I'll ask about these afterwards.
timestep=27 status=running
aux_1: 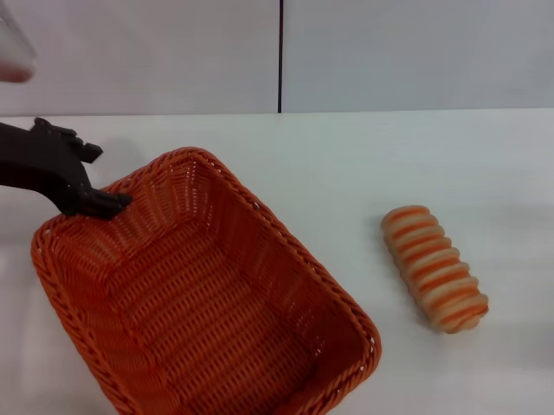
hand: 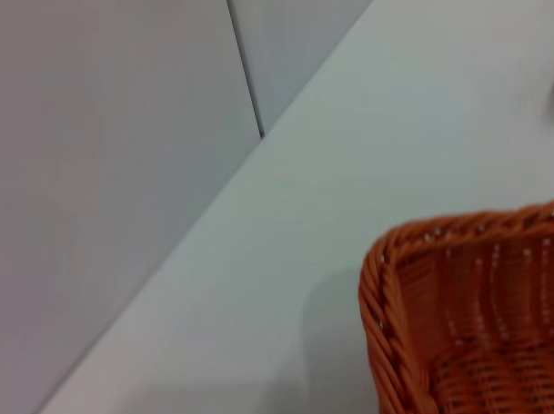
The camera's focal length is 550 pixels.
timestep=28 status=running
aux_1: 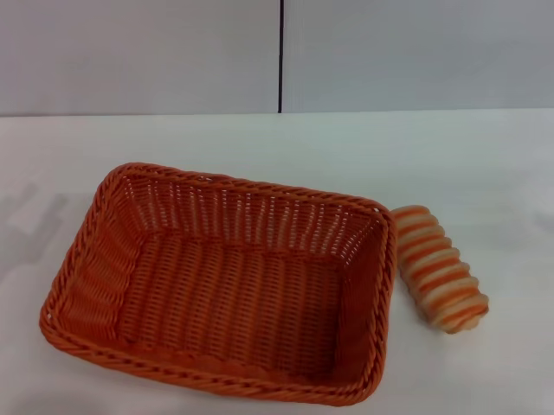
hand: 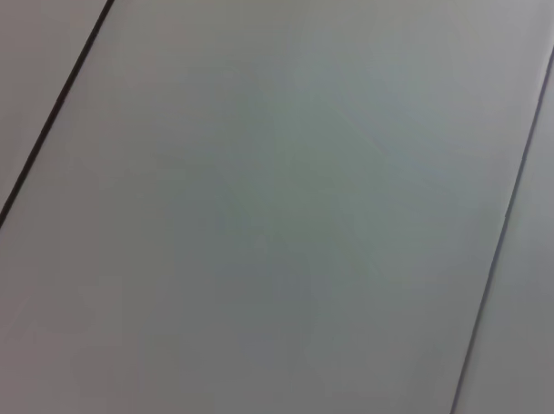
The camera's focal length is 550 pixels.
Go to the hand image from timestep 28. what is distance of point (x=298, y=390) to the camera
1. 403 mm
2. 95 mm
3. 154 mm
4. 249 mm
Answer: 1
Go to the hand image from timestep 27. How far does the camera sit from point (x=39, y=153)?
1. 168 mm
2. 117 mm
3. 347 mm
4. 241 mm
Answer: 4
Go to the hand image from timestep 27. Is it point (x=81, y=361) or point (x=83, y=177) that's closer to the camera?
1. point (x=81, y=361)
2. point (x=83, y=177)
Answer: 2
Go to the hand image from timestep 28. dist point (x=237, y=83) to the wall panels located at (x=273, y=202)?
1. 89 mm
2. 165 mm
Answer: 1
